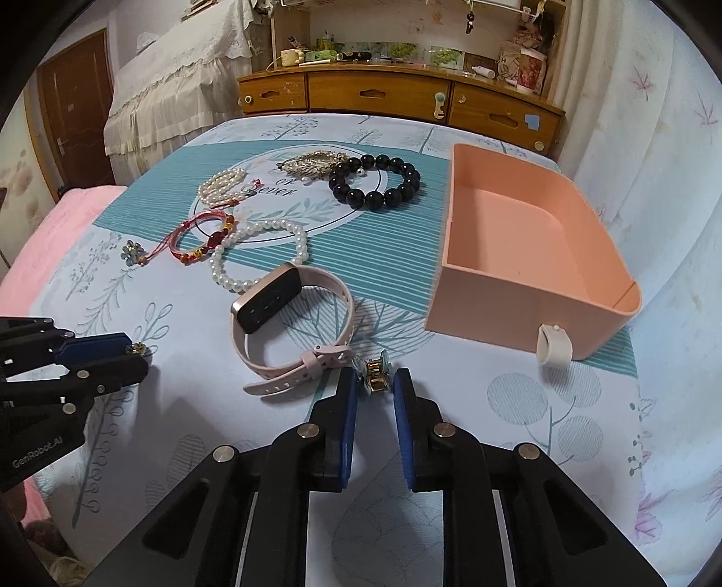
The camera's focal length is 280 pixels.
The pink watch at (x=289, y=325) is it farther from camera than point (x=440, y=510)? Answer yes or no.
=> Yes.
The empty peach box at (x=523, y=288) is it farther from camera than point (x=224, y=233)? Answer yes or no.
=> No.
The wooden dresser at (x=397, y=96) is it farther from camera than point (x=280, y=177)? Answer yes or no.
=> Yes.
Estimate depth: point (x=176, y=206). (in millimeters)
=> 234mm.
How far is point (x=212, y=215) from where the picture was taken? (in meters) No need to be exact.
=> 0.21m.
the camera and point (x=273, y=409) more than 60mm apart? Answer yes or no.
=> Yes.
